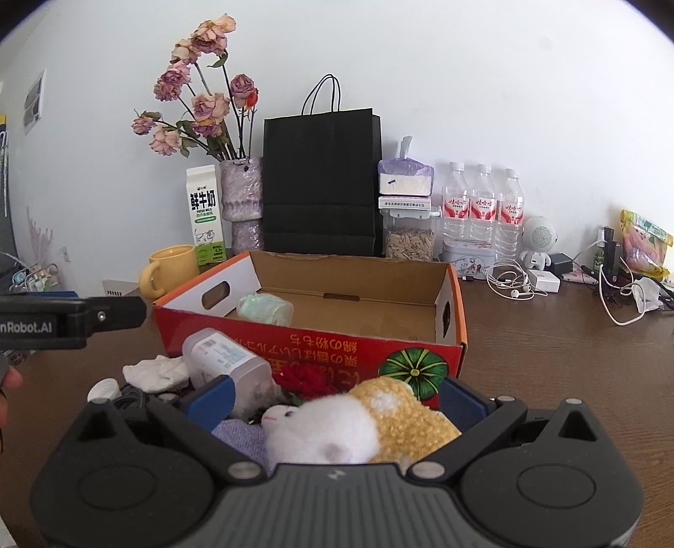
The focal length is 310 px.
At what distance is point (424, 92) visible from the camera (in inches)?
22.02

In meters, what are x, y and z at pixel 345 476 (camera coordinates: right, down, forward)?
(0.001, 0.033, 0.054)

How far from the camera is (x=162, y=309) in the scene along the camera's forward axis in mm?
305

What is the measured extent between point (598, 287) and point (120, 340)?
92.6cm

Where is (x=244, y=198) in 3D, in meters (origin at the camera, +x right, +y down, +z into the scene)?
(-0.212, -0.240, 0.662)

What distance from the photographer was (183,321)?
0.987 feet

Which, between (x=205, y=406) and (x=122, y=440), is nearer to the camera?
(x=122, y=440)

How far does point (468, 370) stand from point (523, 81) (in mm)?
651

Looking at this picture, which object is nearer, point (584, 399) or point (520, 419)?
point (520, 419)

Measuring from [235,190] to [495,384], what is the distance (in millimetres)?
638

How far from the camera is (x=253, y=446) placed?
18.8 centimetres

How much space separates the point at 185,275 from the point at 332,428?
1.521 feet

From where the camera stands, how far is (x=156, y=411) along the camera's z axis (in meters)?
0.074

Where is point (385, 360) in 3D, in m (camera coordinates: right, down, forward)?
(0.039, 0.046, 0.253)

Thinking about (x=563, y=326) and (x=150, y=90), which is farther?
(x=150, y=90)

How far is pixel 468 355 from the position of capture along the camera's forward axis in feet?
1.118

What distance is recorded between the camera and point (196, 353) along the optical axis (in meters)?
0.244

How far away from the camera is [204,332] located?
0.267 metres

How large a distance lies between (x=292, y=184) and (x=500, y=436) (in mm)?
647

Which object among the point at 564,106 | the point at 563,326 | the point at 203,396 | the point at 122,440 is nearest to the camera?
the point at 122,440

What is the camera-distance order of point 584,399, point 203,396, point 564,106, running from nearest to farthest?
1. point 203,396
2. point 584,399
3. point 564,106

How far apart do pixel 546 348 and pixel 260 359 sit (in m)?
0.347

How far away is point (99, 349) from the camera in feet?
1.160
